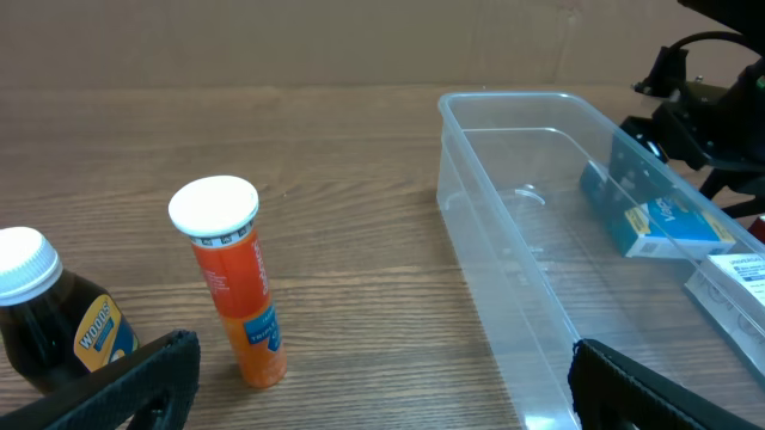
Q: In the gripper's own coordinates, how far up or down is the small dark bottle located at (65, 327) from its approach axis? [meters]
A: down: 0.052 meters
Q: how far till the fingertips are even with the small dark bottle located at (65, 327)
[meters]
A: ~0.066 meters
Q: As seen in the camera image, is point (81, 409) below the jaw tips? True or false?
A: true
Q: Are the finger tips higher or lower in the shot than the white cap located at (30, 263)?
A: lower
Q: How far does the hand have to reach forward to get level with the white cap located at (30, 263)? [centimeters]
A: ~6.4 centimeters
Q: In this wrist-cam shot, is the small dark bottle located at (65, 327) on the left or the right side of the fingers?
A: left
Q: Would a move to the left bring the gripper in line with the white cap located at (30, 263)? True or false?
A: true
